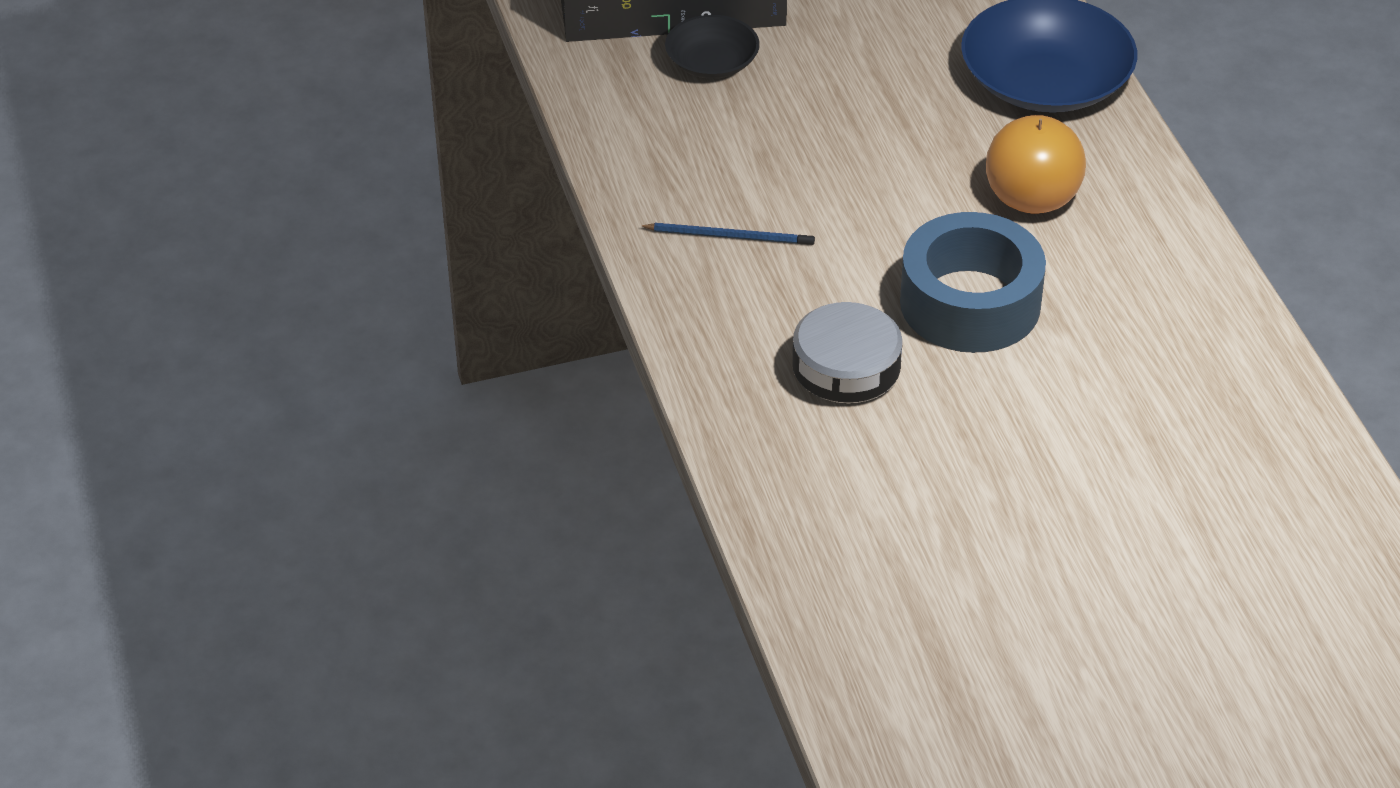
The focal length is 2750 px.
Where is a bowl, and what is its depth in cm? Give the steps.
Position in the image: (1049, 53)
Opposite edges: (963, 56), (1136, 56)
Size in pixels = 1136 − 963 = 173 px
Actual size ≈ 15.0 cm
Depth = focal length × actual size ÷ size in pixels = 2750 × 15.0 ÷ 173 = 238.4 cm
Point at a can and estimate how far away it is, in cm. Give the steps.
Position in the image: (847, 352)
Opposite edges: (793, 349), (901, 355)
Size in pixels = √((901 − 793)² + (355 − 349)²) = 108 px
Actual size ≈ 8.3 cm
Depth = focal length × actual size ÷ size in pixels = 2750 × 8.3 ÷ 108 = 211.3 cm
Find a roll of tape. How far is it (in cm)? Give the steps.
Position in the image: (965, 310)
Opposite edges: (902, 276), (1042, 288)
Size in pixels = √((1042 − 902)² + (288 − 276)²) = 141 px
Actual size ≈ 10.9 cm
Depth = focal length × actual size ÷ size in pixels = 2750 × 10.9 ÷ 141 = 212.6 cm
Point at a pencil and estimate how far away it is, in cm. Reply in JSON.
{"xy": [731, 233], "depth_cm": 225.8}
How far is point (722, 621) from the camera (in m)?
3.001
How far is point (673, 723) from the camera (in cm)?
290.4
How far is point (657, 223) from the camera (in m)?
2.266
